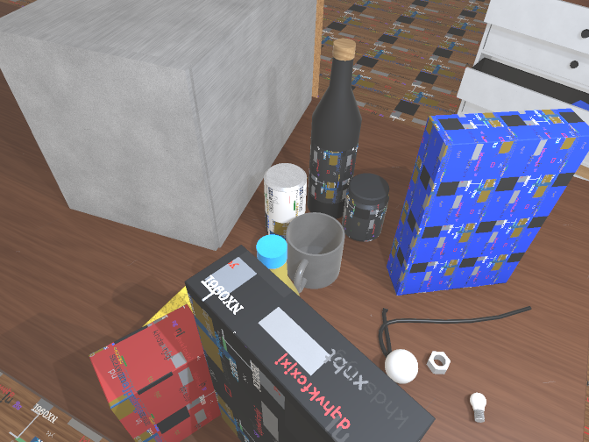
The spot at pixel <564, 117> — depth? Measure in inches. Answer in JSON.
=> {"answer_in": 19.8}
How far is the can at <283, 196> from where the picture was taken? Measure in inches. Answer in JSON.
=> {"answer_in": 25.8}
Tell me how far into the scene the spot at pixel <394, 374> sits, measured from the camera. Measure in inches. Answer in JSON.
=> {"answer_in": 21.6}
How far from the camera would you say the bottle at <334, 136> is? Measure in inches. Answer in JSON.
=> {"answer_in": 25.4}
